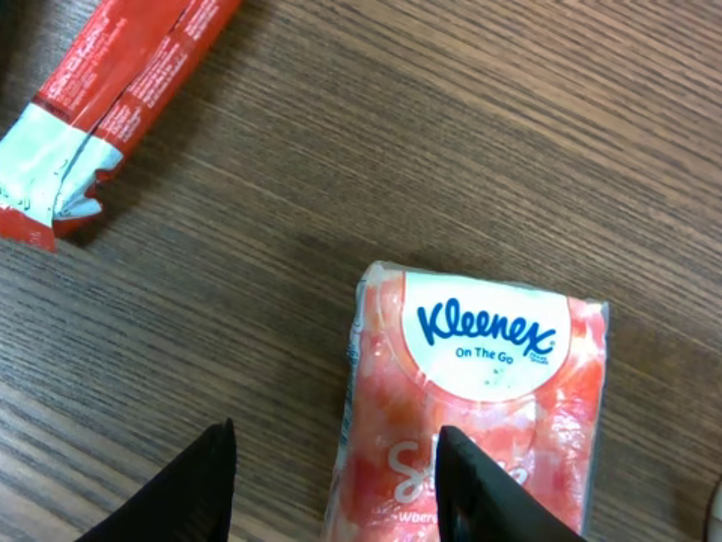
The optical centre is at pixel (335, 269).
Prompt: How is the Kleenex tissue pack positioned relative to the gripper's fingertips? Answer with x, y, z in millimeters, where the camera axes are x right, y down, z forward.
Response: 31, -7, 5

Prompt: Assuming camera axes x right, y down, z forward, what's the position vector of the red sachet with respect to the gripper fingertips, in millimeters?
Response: -54, -73, 18

